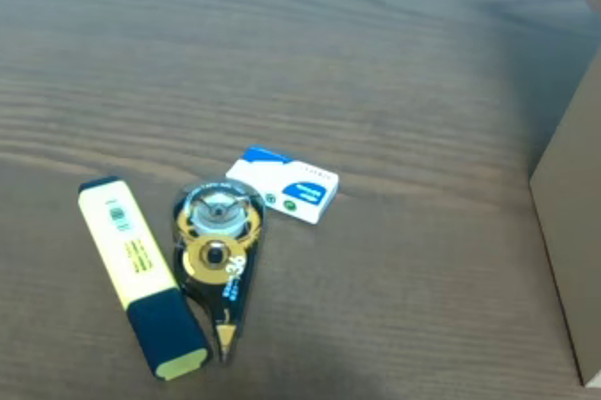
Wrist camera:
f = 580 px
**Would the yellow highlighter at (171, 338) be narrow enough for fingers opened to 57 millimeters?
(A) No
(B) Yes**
B

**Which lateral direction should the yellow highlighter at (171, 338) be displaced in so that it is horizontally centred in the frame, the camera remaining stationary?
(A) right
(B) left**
A

